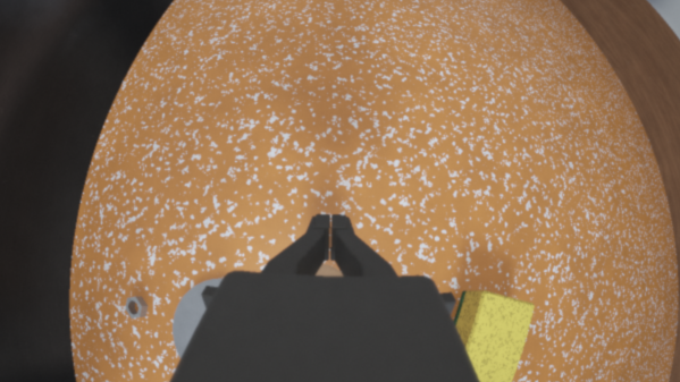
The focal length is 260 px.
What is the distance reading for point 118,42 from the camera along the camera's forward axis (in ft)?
1.510

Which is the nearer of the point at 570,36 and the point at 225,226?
the point at 225,226

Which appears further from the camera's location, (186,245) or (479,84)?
(479,84)

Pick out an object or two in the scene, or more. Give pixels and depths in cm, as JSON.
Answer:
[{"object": "sponge", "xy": [493, 336], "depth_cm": 15.5}, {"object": "nut", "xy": [133, 310], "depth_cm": 16.8}]

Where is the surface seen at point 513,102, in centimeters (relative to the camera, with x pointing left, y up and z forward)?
(-23.1, 11.6, 28.0)

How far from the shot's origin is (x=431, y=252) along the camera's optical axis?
0.689ft

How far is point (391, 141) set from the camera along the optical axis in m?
0.243

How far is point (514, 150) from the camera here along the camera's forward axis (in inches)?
9.97

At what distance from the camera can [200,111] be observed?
243mm

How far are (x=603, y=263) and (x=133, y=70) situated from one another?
27.79 inches

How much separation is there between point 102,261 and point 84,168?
46.1 cm

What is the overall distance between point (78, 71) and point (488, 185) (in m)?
0.819

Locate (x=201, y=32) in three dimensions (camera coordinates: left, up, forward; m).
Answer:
(0.198, 0.229, 0.290)

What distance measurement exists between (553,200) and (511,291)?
12.7 centimetres

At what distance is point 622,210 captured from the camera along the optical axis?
9.58 inches

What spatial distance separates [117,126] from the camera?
23.3 cm

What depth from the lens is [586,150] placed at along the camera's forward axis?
27.0cm

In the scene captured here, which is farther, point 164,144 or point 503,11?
point 503,11
